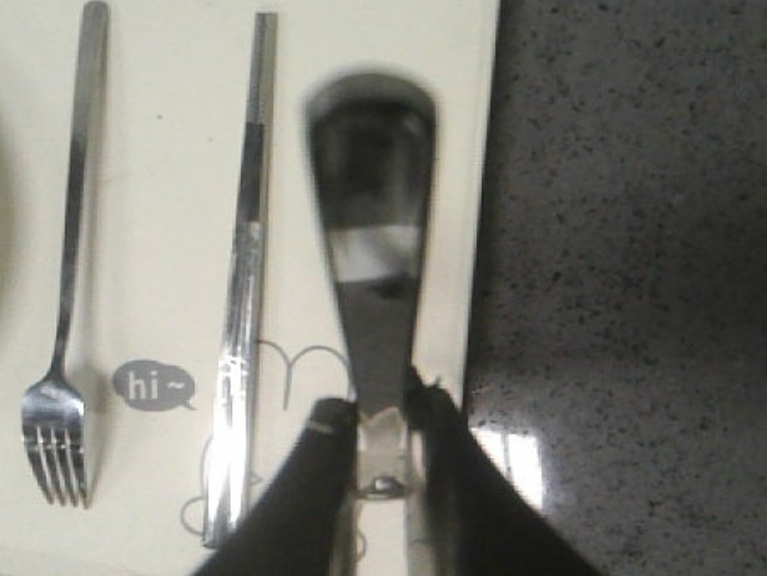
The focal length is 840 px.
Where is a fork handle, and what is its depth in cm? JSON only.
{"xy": [96, 12], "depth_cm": 31.6}
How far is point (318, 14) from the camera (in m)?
0.300
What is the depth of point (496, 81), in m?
0.287
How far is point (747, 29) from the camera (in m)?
0.272
